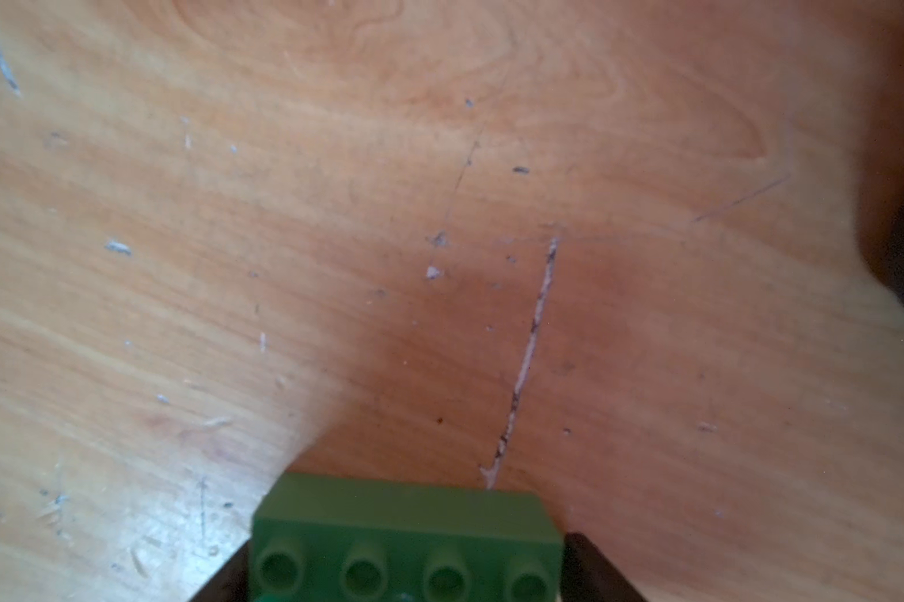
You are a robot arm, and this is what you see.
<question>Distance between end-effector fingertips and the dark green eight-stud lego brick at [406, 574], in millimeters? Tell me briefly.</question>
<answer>The dark green eight-stud lego brick at [406, 574] lies roughly 20 mm from the fingertips.</answer>
